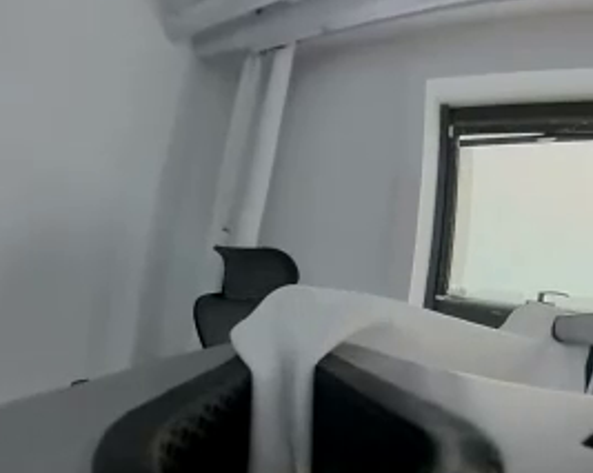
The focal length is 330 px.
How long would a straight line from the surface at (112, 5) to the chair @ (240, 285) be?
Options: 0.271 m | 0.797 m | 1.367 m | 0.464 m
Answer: 1.367 m
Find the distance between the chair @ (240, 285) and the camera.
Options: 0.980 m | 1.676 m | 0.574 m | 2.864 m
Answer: 0.980 m
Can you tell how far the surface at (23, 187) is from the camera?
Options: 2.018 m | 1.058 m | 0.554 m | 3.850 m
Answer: 1.058 m
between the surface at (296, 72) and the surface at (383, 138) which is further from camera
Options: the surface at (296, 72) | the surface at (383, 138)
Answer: the surface at (296, 72)
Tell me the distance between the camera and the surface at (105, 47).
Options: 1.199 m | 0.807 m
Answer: 1.199 m
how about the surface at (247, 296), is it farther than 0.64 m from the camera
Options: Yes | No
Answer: Yes
